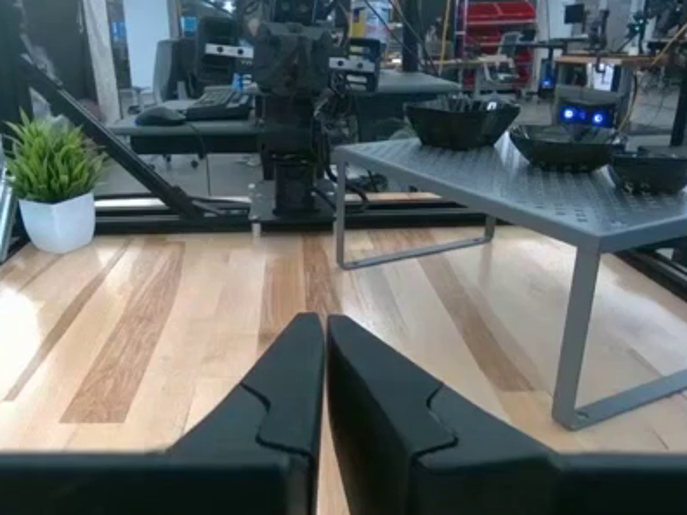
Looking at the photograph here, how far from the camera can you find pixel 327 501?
31.9cm

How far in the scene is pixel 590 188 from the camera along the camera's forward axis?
43.2cm

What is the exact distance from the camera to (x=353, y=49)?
0.588 metres

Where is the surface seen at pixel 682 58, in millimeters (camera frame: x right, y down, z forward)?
(2188, -1305, 3907)

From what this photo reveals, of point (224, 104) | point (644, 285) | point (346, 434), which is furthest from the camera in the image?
point (224, 104)

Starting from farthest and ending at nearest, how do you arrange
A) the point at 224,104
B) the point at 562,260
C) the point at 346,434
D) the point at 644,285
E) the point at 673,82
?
the point at 673,82 → the point at 224,104 → the point at 562,260 → the point at 644,285 → the point at 346,434

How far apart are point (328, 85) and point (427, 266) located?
0.228 metres

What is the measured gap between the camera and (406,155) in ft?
1.814

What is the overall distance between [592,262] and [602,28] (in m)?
4.258

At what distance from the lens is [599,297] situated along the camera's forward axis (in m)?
0.587

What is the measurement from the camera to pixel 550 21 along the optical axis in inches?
157.40

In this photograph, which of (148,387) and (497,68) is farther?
(497,68)

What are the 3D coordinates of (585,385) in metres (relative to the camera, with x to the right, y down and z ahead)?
(0.175, 0.094, 0.439)

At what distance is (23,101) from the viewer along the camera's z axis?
658 millimetres

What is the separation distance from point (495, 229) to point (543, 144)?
0.306 meters

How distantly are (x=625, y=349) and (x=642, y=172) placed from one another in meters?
0.156

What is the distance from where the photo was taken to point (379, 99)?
123.6 centimetres

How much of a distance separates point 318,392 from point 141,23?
13.125 ft

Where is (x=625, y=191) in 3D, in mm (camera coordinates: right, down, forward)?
(198, -47, 424)

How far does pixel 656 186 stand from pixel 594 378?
0.148 metres

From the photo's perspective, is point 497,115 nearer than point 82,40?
Yes

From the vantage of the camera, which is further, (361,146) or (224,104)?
(224,104)

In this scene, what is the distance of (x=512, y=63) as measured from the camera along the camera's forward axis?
13.515 feet
